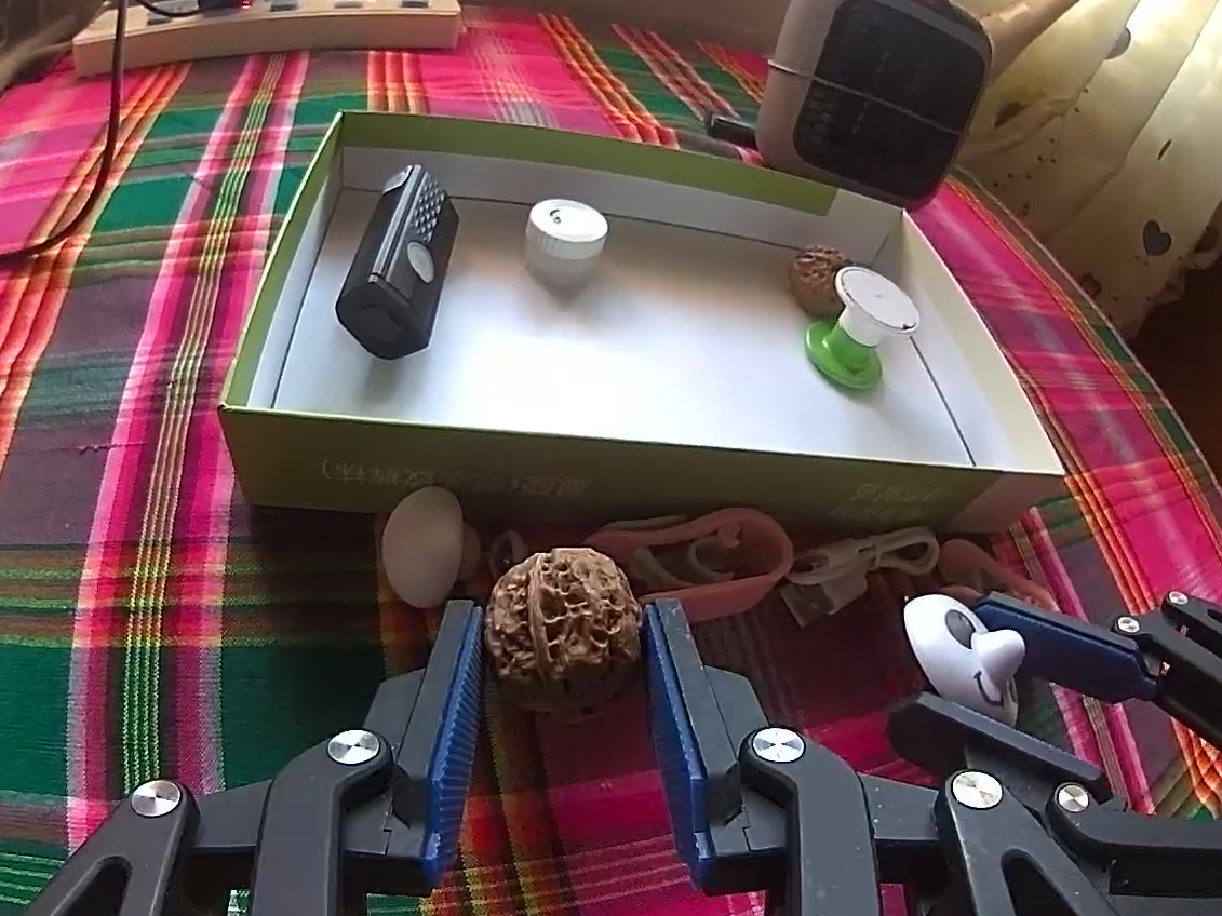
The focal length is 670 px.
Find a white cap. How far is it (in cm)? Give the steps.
Pixel: (567, 240)
Edge pixels: (525, 235), (601, 254)
Size in pixels = sqrt((601 - 525)^2 + (254 - 235)^2) = 78 px
Actual size: about 2.6 cm
Depth = focal length * actual size / size in pixels = 670 * 2.6 / 78 = 22.3 cm
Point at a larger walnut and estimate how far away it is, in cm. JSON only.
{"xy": [562, 645], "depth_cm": 10.8}
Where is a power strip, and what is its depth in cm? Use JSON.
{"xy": [270, 29], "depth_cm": 31.5}
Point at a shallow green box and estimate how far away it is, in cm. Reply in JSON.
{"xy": [616, 472], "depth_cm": 14.6}
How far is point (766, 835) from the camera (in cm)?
6.7
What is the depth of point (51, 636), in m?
0.117
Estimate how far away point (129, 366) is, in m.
0.168
